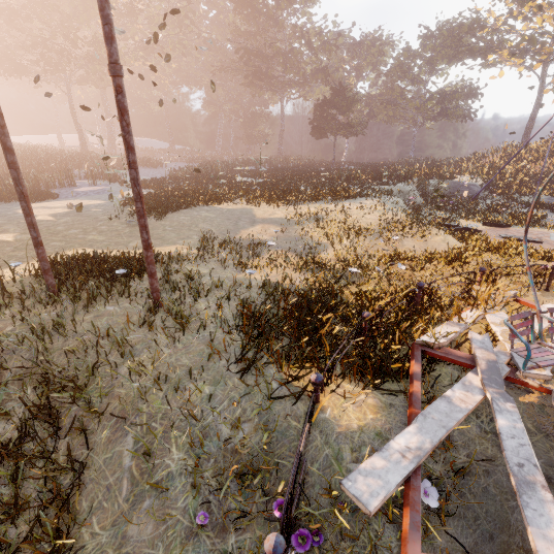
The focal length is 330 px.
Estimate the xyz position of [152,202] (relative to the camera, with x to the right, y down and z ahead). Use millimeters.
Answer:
(-5867, -3453, 15803)

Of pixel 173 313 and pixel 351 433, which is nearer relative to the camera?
pixel 351 433

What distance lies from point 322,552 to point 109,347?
13.3 feet

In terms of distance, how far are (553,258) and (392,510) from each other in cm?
1101

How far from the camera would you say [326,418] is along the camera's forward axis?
4.05m

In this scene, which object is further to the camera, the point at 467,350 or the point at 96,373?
the point at 467,350

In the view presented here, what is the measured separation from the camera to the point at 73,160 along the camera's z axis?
3633cm

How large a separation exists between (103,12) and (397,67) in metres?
58.0

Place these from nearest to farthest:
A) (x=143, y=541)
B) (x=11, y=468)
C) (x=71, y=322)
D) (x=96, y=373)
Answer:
1. (x=143, y=541)
2. (x=11, y=468)
3. (x=96, y=373)
4. (x=71, y=322)

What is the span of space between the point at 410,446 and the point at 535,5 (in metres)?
55.2

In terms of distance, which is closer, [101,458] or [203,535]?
[203,535]

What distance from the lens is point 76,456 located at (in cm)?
406

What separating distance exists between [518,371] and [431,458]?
1.62 metres

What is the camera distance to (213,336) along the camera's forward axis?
5488 millimetres

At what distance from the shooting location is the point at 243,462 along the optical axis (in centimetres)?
360

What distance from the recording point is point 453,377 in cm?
503

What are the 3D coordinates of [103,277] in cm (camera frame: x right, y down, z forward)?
(-372, 2, 715)

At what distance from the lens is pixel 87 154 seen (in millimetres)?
42510

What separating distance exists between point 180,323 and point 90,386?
1860 mm

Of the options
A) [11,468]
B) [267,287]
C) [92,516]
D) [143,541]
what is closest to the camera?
[143,541]

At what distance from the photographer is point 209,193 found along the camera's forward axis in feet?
58.5

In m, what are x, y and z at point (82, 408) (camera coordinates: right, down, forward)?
(-2.53, 1.71, 4.23)

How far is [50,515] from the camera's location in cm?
361
